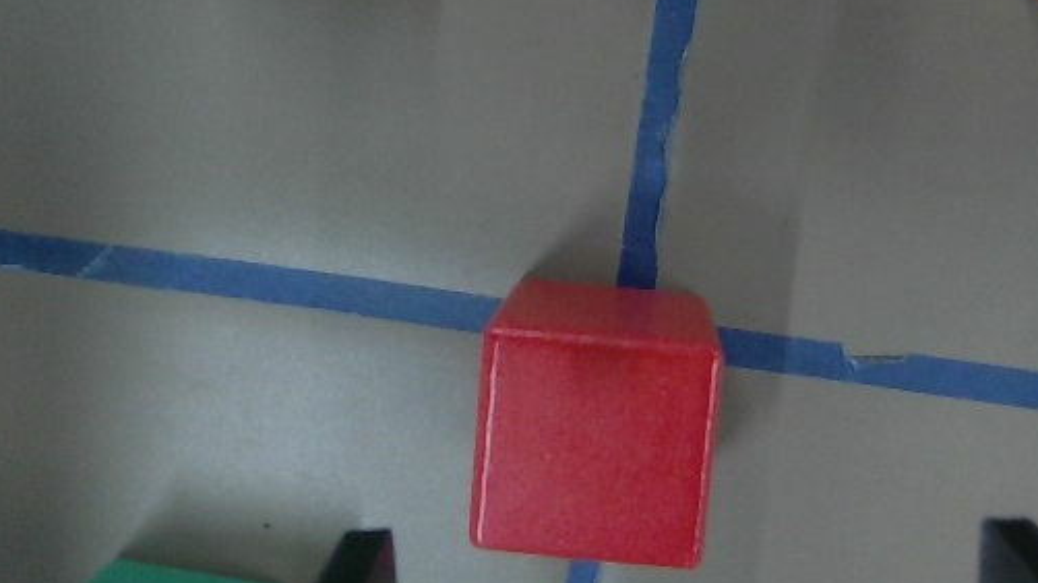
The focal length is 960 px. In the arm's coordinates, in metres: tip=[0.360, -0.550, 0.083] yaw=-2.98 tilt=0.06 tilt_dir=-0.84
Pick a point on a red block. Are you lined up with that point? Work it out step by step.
Red block: at (598, 375)
Where the gripper would land: (674, 470)
Error right in the image ~ -0.015 m
Error up in the image ~ 0.021 m
Image right, in the arm's axes = (cos(yaw), sin(yaw)) = (cos(-2.98), sin(-2.98)) = (-0.987, -0.161)
Image up, in the arm's axes = (-sin(yaw), cos(yaw)) = (0.161, -0.987)
Move = error right * image right + error up * image up = -0.015 * (-0.987, -0.161) + 0.021 * (0.161, -0.987) = (0.018, -0.018) m
Goal = tip + move = (0.360, -0.550) + (0.018, -0.018) = (0.378, -0.568) m
Distance to move = sqrt(0.018**2 + (-0.018)**2) = 0.025 m
Lined up (within 0.02 m)? 0.025 >= 0.02, so no
